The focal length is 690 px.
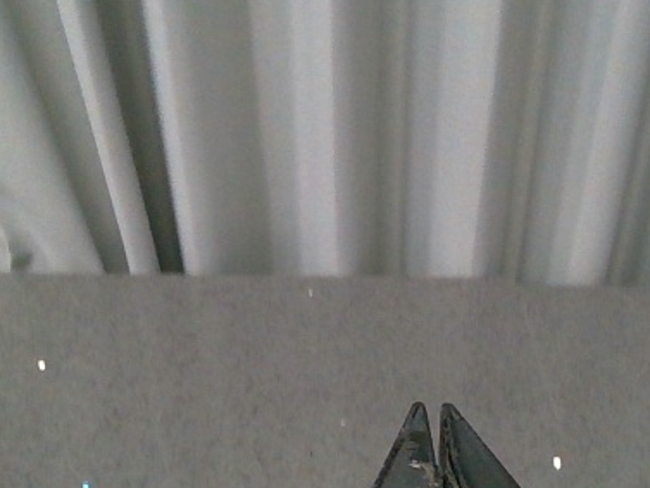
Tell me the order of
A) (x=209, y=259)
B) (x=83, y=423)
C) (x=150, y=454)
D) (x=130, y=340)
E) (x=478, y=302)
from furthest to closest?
(x=209, y=259) → (x=478, y=302) → (x=130, y=340) → (x=83, y=423) → (x=150, y=454)

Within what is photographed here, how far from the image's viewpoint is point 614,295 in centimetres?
63.9

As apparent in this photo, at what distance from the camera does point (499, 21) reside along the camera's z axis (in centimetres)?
55.6

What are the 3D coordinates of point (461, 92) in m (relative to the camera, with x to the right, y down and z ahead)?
(0.120, -0.133, 0.601)

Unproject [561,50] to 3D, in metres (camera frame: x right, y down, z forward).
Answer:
(0.209, -0.171, 0.602)

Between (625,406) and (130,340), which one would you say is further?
(130,340)

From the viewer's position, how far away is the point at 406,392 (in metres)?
0.529

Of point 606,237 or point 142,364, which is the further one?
point 606,237

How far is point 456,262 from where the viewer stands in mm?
688

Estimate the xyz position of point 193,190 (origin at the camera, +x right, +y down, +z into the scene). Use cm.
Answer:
(-12.3, -5.0, 65.7)

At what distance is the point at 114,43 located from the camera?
60.8 centimetres

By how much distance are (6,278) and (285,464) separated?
387 millimetres

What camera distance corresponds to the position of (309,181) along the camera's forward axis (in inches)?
26.02

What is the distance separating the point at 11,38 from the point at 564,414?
0.539m

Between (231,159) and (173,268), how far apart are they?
0.148 meters

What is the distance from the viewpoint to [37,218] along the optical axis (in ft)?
2.219

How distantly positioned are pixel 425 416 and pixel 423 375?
1.528 ft

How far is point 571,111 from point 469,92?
10.1 cm

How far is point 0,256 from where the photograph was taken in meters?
0.711

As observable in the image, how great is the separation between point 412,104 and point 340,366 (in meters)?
0.255

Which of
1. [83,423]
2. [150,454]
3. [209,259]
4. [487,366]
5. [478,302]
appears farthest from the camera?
[209,259]

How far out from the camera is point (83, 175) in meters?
0.669

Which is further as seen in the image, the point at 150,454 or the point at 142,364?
the point at 142,364
